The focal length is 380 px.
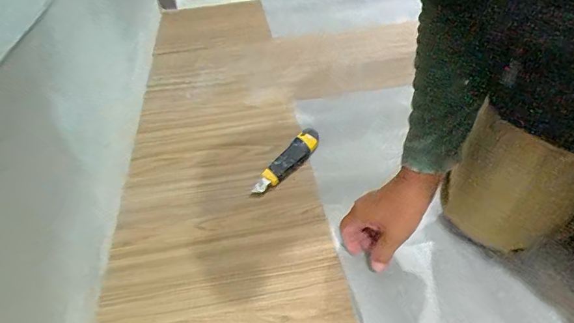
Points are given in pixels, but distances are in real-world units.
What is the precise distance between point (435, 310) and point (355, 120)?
14.07 inches

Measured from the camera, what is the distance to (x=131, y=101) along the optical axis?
0.904 metres

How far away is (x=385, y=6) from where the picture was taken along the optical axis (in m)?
1.284

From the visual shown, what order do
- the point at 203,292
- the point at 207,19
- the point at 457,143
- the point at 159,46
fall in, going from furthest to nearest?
the point at 207,19 > the point at 159,46 > the point at 203,292 > the point at 457,143

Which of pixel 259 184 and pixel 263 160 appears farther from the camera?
pixel 263 160

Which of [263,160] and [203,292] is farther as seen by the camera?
[263,160]

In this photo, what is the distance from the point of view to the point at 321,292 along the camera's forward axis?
473 millimetres

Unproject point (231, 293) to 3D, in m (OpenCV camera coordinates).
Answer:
(-0.071, 0.169, 0.482)

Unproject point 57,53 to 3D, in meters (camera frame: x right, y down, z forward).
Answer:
(-0.341, -0.160, 0.560)

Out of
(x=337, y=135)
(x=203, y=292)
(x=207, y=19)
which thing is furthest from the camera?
(x=207, y=19)

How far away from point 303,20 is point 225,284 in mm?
908

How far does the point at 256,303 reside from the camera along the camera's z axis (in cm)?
47.0

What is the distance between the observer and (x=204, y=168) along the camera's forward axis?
26.06 inches

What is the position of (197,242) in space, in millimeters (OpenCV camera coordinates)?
(-129, 117, 544)

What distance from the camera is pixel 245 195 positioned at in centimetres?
59.5

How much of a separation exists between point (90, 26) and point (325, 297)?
0.578 meters

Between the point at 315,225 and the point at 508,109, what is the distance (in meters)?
0.286

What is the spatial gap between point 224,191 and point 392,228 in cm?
28.5

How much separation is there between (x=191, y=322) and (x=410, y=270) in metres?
0.281

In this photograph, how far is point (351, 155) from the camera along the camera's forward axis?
0.639 metres

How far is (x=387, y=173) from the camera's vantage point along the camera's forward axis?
23.93 inches

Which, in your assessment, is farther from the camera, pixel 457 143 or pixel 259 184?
pixel 259 184

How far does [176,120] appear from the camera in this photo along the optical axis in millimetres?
770
